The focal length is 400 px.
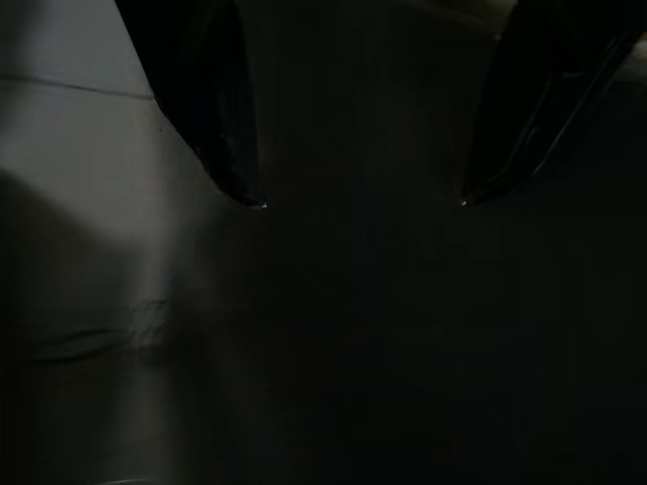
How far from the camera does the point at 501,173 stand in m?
0.088

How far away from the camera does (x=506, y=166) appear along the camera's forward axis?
8.6 cm

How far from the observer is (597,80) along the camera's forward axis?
68 mm

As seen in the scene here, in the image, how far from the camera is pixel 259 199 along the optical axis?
0.121 meters

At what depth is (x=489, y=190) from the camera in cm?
9.6
